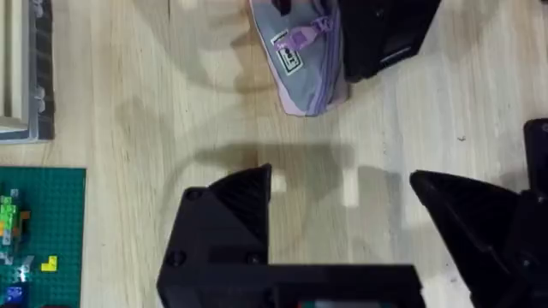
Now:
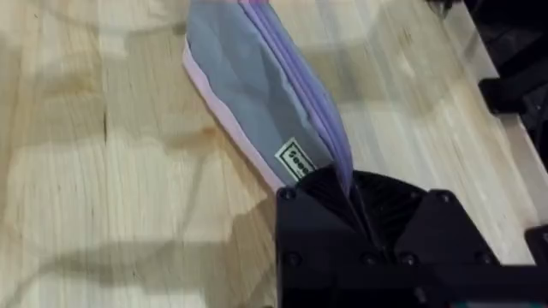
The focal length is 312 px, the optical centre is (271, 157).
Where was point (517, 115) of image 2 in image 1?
out of view
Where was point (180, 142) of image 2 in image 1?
[220, 20]
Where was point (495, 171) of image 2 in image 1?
[517, 62]
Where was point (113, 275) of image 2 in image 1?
[174, 110]
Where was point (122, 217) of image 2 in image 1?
[179, 73]
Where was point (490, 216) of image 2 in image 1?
[492, 103]
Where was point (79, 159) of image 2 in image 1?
[152, 30]
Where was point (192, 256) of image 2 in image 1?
[223, 104]
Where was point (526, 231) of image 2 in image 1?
[528, 121]
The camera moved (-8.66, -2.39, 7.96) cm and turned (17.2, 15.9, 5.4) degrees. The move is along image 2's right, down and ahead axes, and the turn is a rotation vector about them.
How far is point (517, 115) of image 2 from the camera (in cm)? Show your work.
Match in image 1: out of view, so can't triangulate
Estimated depth ≈ 37.5 cm
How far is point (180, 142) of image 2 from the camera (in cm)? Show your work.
Match in image 1: (220, 20)
Lens distortion: small
With the camera's turn undone = (220, 20) rotated by (-17.2, -15.9, -5.4) degrees = (123, 124)
Disparity in x = 123 − 180 = -57 px
Pixels from centre = 123 − 271 = -148 px
Depth = (focal length × move right − pixels from centre × move ahead) / disparity = (312 × (-8.66) − (-148) × 7.96) / (-57) = (-2701.92 − (-1178.08)) / (-57) = -1523.84 / (-57) = 26.7 cm
